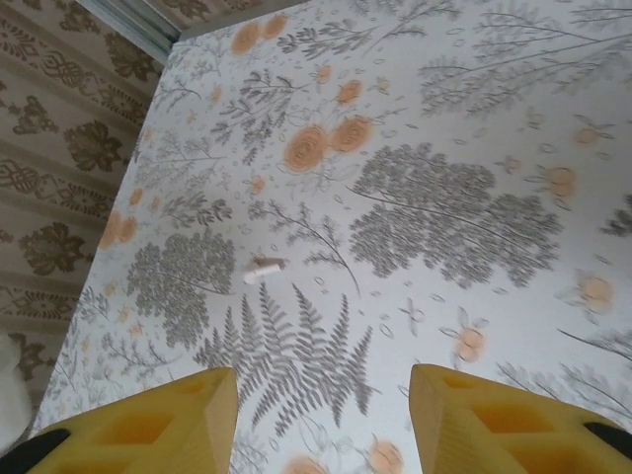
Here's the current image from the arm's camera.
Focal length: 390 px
[request] How much further along its pointing direction must the tool tip go to reach the level of the earbud in centimeters?
[reply] 19.0 cm
[request] how far is the earbud off the gripper centerline, left or right in centimeters?
[reply] Left by 4.3 cm
